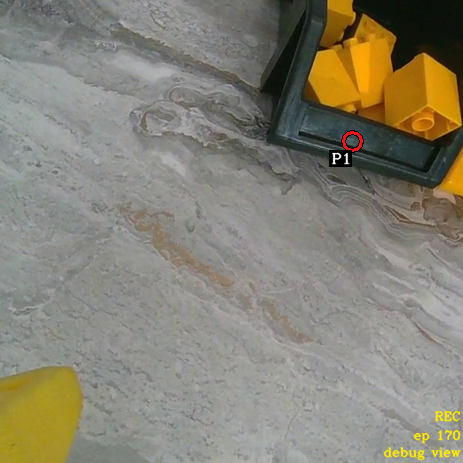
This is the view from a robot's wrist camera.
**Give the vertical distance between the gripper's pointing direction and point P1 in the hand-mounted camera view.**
22 millimeters up

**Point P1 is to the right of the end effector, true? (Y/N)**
Y

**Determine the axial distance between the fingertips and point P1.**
169 millimeters

